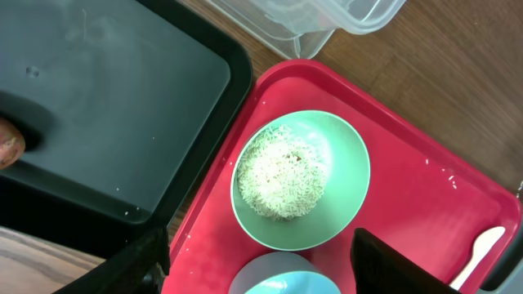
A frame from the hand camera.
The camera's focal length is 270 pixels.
How much approach distance remains between the fingertips and the white spoon at (487, 239)? Round it.
Approx. 19 cm.

Say whether the green bowl at (322, 127) is less than 30 cm from the pincer tips.
yes

What's the horizontal offset of the white spoon at (487, 239) from the tool tip in this view? Round it.
It's 30 cm right.

